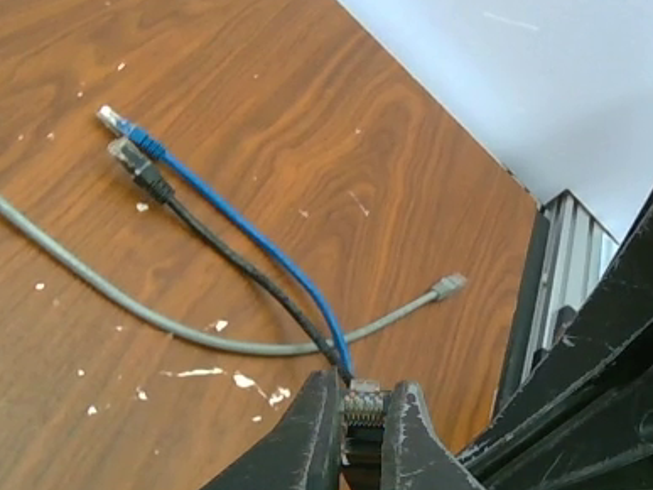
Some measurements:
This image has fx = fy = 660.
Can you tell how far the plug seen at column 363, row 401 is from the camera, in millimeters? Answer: Roughly 122 millimeters from the viewpoint.
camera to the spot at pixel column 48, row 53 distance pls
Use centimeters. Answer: Somewhere near 42.2 centimeters.
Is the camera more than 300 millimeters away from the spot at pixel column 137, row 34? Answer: yes
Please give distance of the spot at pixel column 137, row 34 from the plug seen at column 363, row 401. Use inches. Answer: Roughly 16.4 inches in a straight line.
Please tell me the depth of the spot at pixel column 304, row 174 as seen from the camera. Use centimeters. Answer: 50.4 centimeters or so.
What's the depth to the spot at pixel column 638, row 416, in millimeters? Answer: I'd say 157 millimeters.
